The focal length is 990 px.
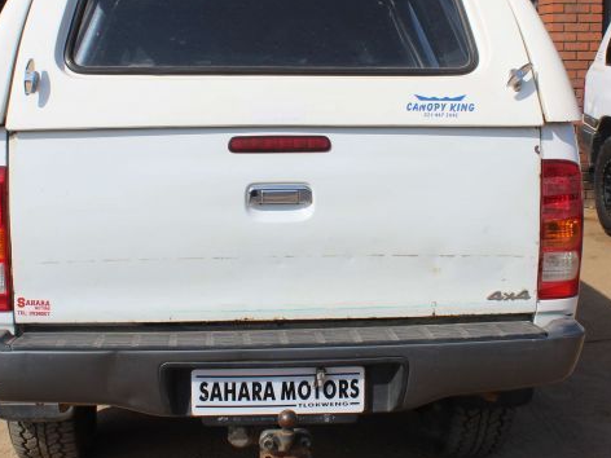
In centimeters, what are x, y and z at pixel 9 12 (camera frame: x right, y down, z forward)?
(-92, -68, 304)

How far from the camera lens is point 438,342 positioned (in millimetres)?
2957

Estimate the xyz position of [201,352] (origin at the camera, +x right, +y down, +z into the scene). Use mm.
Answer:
(-299, 353, 2864)

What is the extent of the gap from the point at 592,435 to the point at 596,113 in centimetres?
421

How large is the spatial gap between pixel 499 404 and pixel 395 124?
1082 millimetres

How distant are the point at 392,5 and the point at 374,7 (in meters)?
0.07

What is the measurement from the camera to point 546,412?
4428 mm

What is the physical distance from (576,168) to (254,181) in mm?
987

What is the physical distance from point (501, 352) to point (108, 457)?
5.70 feet

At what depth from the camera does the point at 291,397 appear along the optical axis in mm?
3016

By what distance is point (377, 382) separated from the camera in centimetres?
304

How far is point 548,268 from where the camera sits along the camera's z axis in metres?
3.09

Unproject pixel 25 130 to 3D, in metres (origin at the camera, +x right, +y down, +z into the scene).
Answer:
(-0.82, -0.29, 2.86)

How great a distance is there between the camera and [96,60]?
3075 mm

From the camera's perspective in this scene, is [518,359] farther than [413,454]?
No

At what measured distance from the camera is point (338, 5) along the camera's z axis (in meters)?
3.36

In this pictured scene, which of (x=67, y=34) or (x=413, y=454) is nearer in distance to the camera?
(x=67, y=34)

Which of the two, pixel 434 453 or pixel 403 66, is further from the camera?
pixel 434 453

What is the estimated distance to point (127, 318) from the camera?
118 inches

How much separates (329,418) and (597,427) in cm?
170

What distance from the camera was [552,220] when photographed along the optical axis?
3.06m
